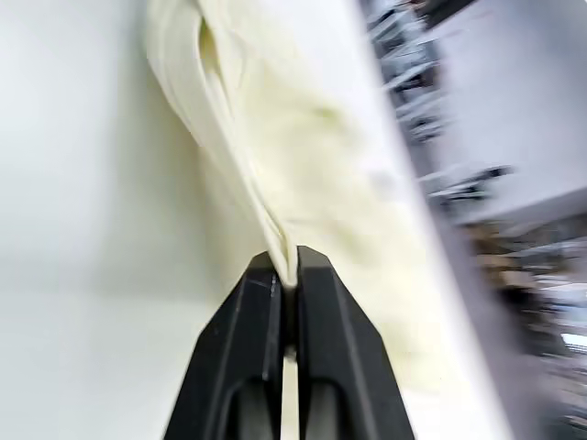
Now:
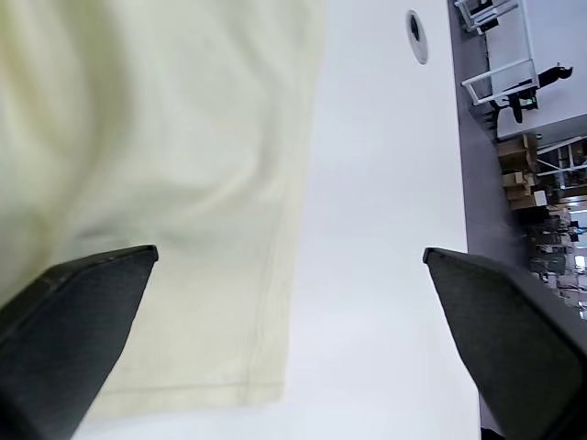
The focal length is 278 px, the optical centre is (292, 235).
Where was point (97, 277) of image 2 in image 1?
on the gripper
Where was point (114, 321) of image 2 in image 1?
on the gripper
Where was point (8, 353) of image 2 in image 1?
on the gripper
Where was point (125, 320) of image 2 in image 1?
on the gripper
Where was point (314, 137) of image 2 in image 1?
hidden
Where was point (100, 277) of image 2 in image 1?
on the gripper
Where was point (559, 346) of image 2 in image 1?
on the gripper
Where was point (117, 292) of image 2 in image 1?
on the gripper
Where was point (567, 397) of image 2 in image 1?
on the gripper
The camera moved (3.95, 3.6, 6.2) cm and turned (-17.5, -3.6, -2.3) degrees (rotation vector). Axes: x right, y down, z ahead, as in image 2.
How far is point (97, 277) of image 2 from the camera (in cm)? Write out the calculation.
Match in image 1: it moves with the camera, so can't triangulate
Estimated depth ≈ 6.7 cm
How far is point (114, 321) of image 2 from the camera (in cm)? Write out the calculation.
Match in image 1: it moves with the camera, so can't triangulate
Estimated depth ≈ 7.6 cm
